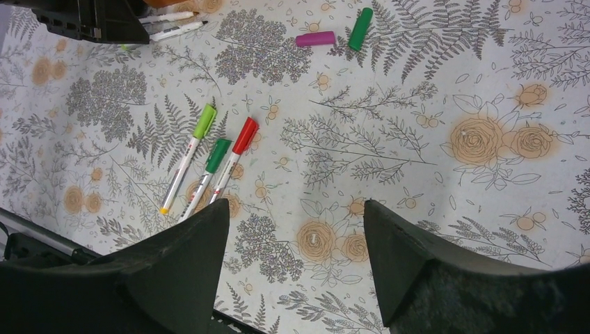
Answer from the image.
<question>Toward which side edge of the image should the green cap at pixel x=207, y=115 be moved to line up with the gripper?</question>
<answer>Right</answer>
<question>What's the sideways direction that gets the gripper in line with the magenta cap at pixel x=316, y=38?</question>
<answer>Right</answer>
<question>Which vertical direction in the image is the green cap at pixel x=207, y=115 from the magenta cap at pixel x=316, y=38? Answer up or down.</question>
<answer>Down</answer>
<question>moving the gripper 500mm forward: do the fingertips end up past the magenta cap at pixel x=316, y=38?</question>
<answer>Yep</answer>
